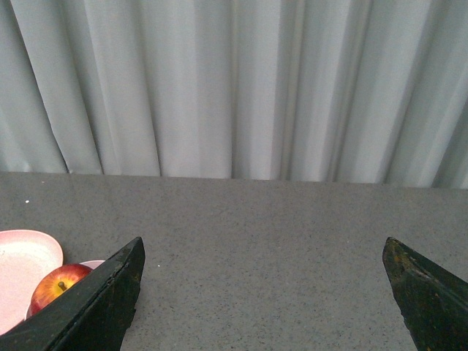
TCP approach distance the apple @ (63,277) (mm) = 154
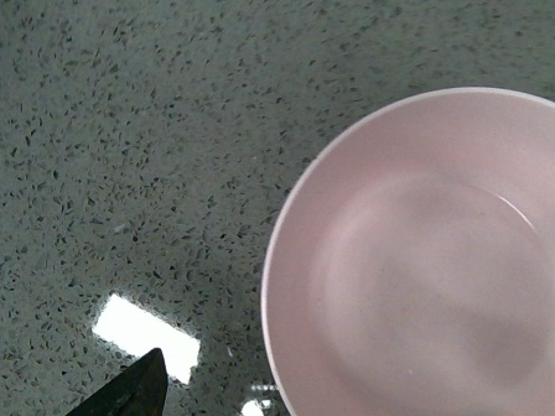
TCP approach distance the plate @ (475,238) (mm) = 74
